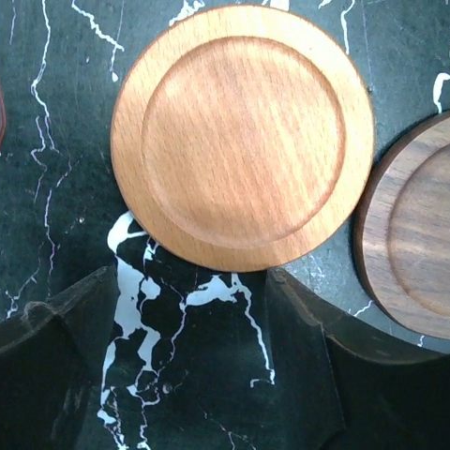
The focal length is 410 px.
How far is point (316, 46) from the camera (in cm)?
13.2
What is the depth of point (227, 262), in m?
0.15
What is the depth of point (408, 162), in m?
0.14
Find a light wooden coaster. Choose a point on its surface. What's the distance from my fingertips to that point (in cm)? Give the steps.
Where the fingertips would meet: pixel (188, 277), depth: about 14.9 cm
Light wooden coaster: pixel (243, 126), depth: about 13.7 cm
Ahead = object depth - fingertip depth = 13.7 - 14.9 = -1.2 cm
Right of the fingertips: about 1.9 cm
Down from the fingertips: about -5.2 cm
Distance = sqrt(ahead^2 + right^2 + down^2) = sqrt((-1.2)^2 + 1.9^2 + (-5.2)^2) = 5.7 cm
